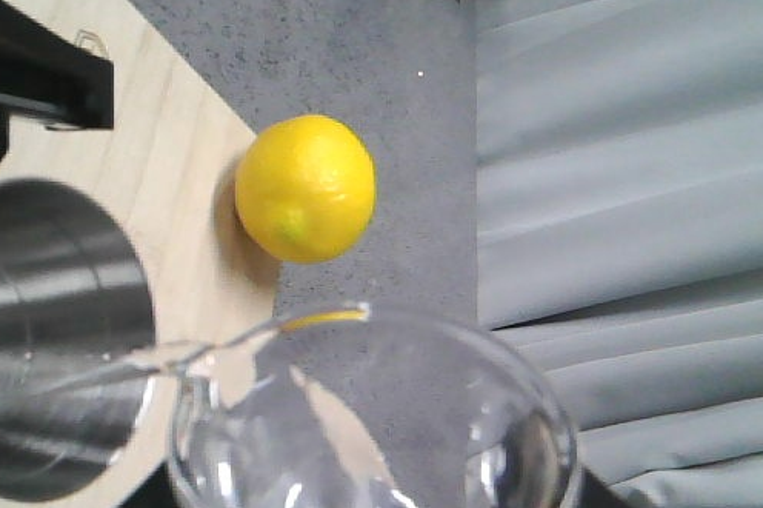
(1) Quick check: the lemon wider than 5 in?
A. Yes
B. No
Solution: B
